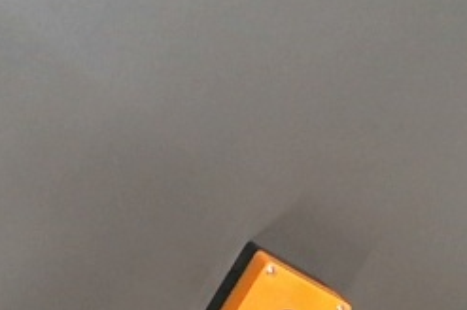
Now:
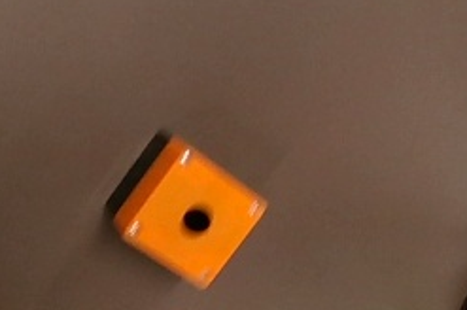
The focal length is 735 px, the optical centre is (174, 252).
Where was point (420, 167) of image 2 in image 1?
out of view
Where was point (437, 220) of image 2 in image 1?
out of view
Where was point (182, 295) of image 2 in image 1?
out of view
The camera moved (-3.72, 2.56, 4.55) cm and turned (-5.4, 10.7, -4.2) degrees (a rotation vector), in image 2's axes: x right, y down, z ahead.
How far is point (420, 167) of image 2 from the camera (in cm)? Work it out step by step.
Same point in image 1: out of view, so can't triangulate
Estimated depth ~ 60.7 cm
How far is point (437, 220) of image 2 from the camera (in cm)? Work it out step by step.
Same point in image 1: out of view, so can't triangulate
Estimated depth ~ 63.2 cm
